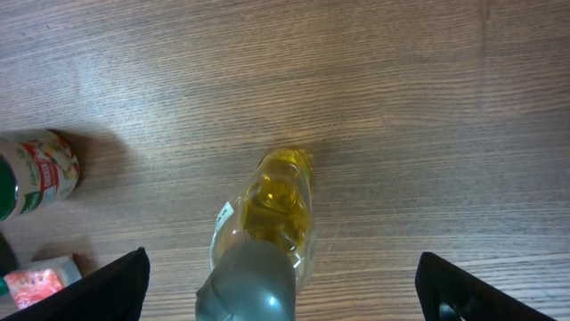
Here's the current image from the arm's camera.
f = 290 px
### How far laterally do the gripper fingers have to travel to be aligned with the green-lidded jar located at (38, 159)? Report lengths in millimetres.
185 millimetres to the left

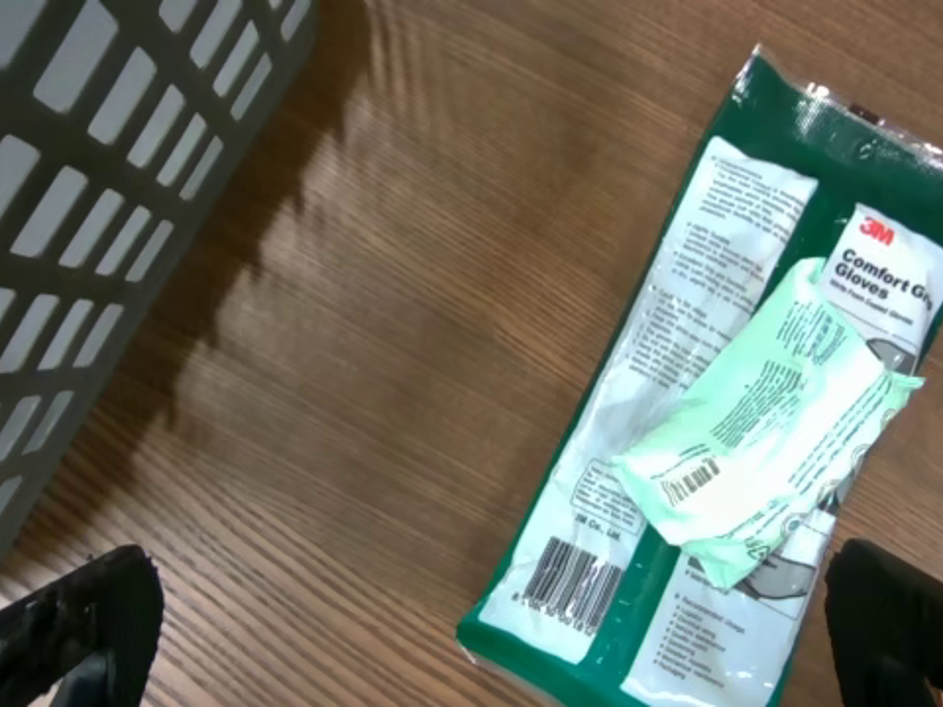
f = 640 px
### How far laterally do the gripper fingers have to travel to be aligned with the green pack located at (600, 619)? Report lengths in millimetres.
45 millimetres to the right

